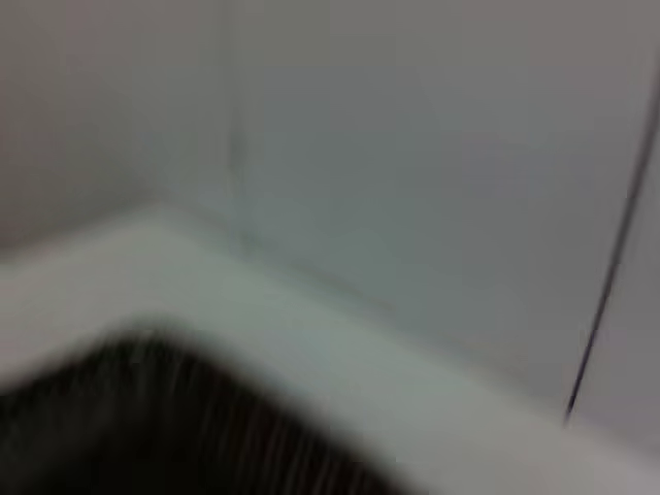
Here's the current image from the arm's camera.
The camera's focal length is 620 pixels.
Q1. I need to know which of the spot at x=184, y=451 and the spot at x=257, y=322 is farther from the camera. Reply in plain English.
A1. Looks like the spot at x=257, y=322.

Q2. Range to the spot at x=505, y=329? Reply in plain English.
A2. The depth is 58.1cm.

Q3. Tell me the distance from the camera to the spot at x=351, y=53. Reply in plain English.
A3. About 55.6cm from the camera.

